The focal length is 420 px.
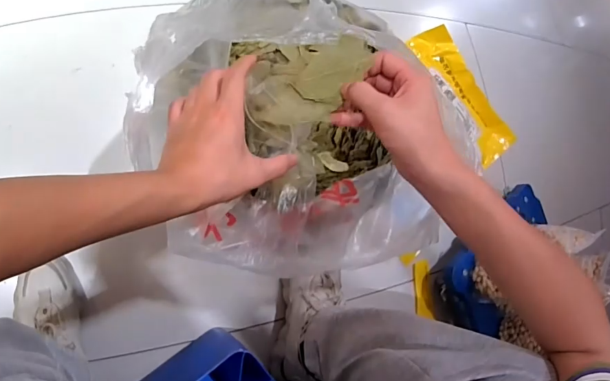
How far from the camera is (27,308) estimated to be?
19.23 inches

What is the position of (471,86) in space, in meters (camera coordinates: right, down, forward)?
(0.394, -0.243, 0.920)

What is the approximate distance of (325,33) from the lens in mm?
473

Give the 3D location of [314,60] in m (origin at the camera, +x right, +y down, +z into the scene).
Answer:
(0.010, -0.115, 0.363)

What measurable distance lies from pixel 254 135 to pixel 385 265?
1.616ft

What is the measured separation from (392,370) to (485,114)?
708 mm

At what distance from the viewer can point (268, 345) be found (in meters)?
0.69

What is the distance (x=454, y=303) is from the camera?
0.80m

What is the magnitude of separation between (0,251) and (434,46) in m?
0.92

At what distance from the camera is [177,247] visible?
0.48 meters

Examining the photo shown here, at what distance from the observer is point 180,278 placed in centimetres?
63.6

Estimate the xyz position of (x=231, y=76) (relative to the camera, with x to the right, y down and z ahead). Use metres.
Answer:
(-0.063, -0.101, 0.359)

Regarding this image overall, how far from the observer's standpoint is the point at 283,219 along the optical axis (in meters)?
0.53

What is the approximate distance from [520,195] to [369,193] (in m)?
0.50

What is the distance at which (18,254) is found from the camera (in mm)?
196

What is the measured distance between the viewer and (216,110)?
0.35m
